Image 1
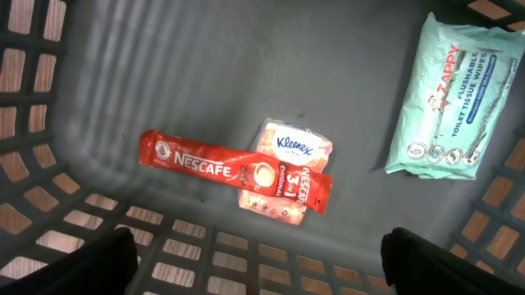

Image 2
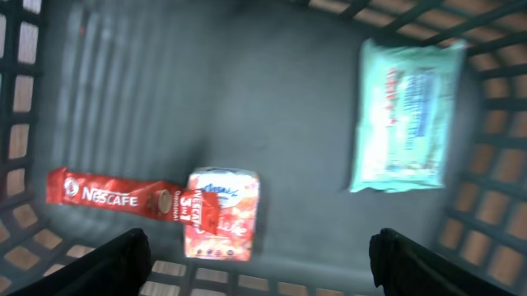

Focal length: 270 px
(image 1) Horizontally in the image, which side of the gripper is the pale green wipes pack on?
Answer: right
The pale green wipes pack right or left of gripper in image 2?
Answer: right
